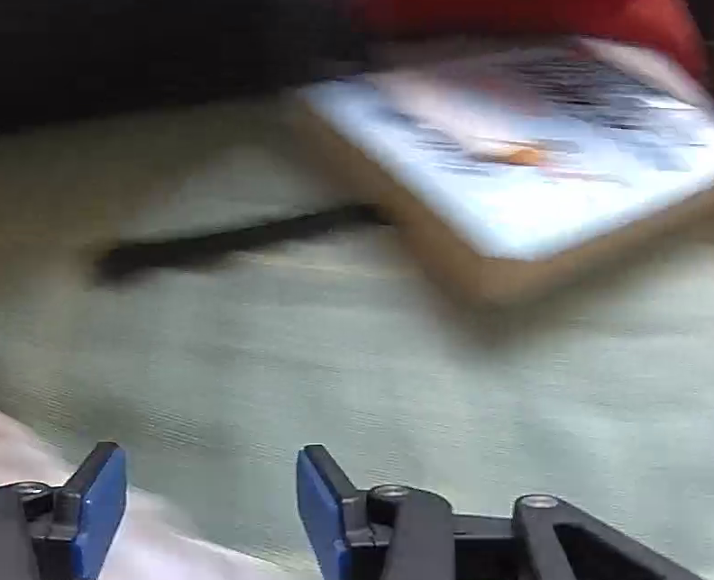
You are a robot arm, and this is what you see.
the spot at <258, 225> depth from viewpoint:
0.32 m
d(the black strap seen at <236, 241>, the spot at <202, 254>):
0.02 m
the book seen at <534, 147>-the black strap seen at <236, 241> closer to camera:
the black strap
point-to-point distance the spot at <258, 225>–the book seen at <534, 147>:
0.16 m
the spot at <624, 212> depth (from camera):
0.32 m
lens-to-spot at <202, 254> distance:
0.30 m
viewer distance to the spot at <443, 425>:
0.24 m
